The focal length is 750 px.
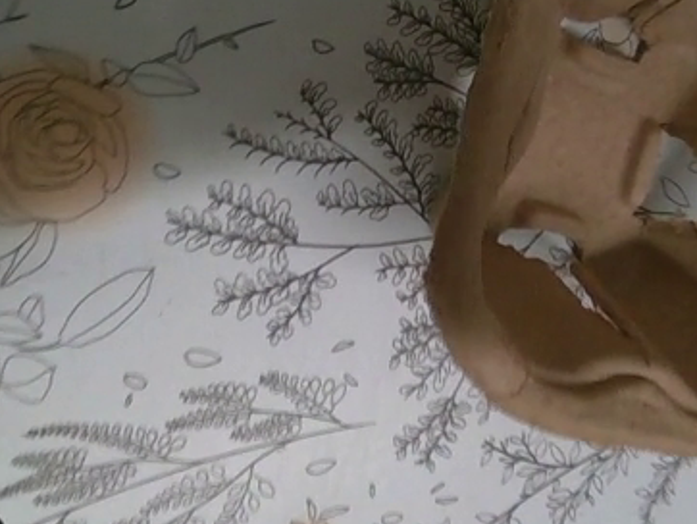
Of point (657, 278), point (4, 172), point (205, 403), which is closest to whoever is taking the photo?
point (4, 172)

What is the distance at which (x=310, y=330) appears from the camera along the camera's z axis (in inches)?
6.11

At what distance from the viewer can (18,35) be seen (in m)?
0.13

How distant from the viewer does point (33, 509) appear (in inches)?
5.62

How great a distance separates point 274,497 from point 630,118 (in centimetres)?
11.5

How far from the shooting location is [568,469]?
18.8 centimetres

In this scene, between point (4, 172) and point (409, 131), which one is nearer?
point (4, 172)

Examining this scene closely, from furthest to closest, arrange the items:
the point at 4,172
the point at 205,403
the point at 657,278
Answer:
the point at 657,278 > the point at 205,403 > the point at 4,172

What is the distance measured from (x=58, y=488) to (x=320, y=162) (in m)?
0.08

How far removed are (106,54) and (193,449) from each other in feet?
0.25

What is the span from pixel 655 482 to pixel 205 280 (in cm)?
13.6

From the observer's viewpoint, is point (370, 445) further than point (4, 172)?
Yes

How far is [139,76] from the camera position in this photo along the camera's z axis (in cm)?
13.4

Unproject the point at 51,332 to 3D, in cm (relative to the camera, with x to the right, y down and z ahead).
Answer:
(-5.4, 1.3, 13.7)

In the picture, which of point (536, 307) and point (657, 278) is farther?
point (657, 278)

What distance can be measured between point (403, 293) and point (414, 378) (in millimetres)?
20

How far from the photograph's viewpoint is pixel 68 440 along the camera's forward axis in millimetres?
142

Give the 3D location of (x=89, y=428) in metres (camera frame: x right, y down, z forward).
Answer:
(-0.049, 0.032, 0.143)

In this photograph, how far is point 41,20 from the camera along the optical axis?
126 mm

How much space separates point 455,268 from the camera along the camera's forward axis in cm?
11.1

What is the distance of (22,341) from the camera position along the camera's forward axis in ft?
0.45

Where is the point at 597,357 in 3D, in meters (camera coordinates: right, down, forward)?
(0.044, 0.017, 0.132)

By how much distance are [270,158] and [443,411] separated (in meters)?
0.07
